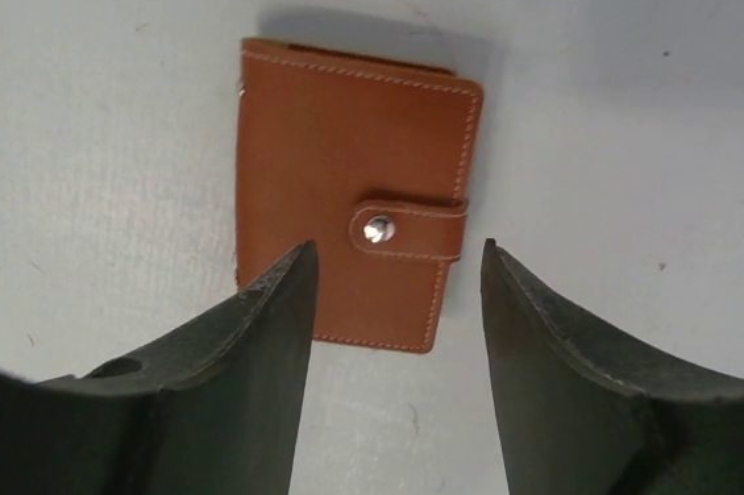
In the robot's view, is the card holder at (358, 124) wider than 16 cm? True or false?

False

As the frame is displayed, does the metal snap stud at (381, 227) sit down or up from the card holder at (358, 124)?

down

